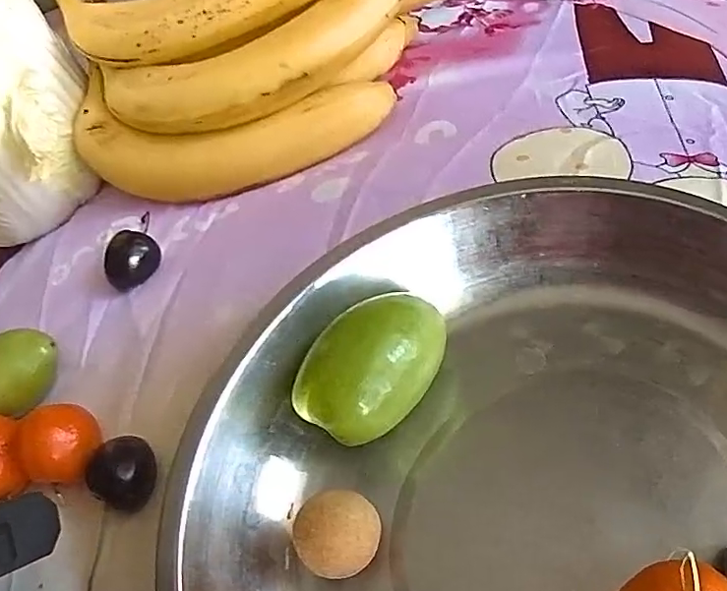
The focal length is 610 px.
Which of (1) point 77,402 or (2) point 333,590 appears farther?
(1) point 77,402

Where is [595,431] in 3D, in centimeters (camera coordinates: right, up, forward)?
(7.3, -4.1, 17.7)

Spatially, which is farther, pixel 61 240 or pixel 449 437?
pixel 61 240

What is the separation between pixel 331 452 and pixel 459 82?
8.83 inches

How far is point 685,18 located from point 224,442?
38.2cm

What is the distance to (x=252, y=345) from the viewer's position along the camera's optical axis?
0.632ft

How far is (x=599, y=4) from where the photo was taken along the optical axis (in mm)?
366

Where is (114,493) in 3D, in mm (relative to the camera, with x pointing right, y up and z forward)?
(-90, -64, 194)

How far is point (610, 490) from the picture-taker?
0.163m

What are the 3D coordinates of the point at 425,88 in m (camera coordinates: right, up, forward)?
(0.031, 0.119, 0.326)

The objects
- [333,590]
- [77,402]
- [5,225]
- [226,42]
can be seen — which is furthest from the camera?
[5,225]

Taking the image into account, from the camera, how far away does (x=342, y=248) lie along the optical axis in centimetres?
20.9

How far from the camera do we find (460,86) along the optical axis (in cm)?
31.9

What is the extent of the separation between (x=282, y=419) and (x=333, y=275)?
0.051 m

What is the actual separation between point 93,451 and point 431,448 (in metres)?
0.126

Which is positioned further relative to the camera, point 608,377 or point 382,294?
point 382,294

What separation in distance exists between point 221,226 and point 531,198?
149 mm

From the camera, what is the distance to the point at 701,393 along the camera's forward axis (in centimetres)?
17.4

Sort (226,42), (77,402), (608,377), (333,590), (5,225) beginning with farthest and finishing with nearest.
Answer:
1. (5,225)
2. (226,42)
3. (77,402)
4. (608,377)
5. (333,590)

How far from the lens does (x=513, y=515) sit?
16.6cm

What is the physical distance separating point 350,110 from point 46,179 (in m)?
0.169

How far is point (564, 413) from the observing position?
183 mm

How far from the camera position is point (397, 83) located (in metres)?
0.338
